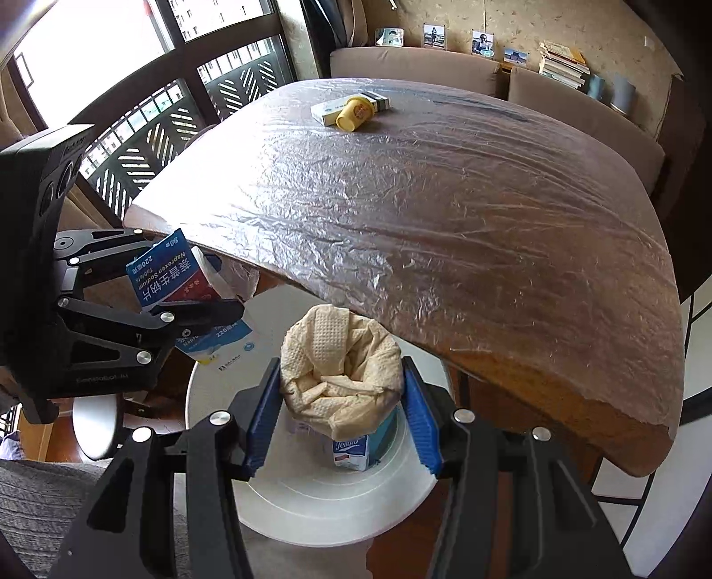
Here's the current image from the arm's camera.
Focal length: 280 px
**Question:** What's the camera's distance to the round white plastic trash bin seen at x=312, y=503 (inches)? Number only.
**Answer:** 9.4

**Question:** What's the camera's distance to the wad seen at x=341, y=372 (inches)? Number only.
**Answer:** 4.2

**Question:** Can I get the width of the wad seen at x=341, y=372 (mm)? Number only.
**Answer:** 53

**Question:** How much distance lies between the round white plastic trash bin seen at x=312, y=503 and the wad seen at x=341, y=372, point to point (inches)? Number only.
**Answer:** 9.2

